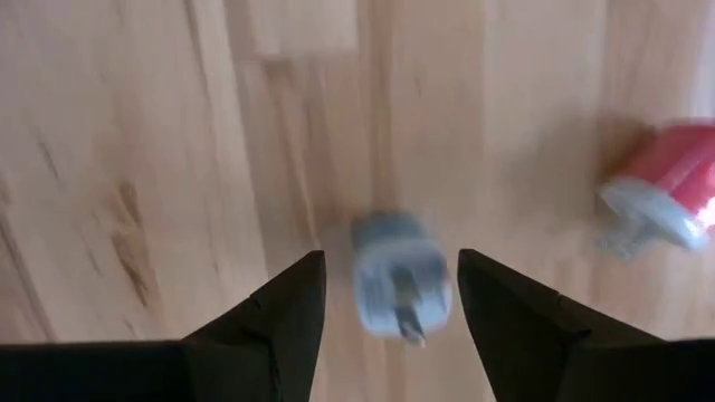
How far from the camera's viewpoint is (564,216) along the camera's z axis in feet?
0.488

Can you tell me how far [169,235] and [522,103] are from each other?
0.146 metres

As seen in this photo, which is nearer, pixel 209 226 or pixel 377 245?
pixel 377 245

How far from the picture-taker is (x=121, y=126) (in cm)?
13.2

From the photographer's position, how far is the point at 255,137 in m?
0.135

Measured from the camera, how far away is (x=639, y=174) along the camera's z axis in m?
0.124

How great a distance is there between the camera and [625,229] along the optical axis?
0.131m

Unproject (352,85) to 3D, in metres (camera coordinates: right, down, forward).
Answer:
(-0.005, -0.043, 0.133)

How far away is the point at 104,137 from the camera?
0.132 m

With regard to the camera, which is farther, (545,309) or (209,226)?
(209,226)

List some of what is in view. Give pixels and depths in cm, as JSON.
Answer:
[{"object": "white cap", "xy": [652, 209], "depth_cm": 11.9}]

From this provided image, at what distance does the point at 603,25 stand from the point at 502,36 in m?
0.038

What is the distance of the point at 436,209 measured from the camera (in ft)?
0.477

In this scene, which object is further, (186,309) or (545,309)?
(186,309)

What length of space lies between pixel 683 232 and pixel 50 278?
0.234 m

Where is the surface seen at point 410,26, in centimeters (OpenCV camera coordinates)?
(1.6, -6.3, 12.9)

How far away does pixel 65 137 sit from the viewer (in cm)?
13.1
